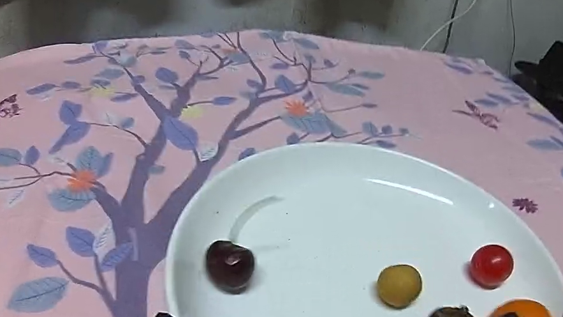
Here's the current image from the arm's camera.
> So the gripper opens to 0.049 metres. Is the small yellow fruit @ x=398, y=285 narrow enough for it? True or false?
true
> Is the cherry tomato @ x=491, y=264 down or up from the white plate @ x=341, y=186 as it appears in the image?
down
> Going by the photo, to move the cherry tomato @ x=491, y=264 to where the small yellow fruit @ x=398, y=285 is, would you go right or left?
left
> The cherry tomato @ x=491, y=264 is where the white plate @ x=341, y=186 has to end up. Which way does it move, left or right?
right
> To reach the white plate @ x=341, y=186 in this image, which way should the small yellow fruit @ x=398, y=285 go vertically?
up
